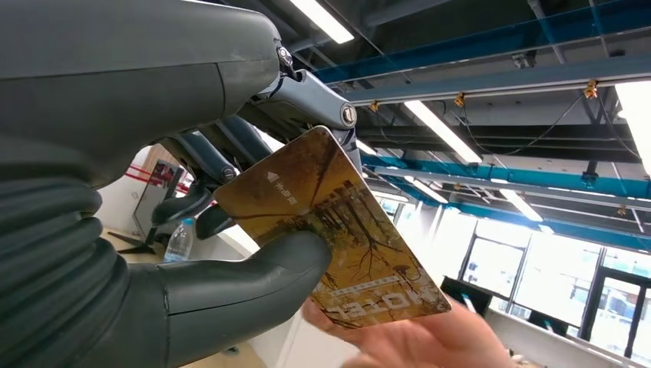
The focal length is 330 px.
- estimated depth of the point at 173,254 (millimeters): 881
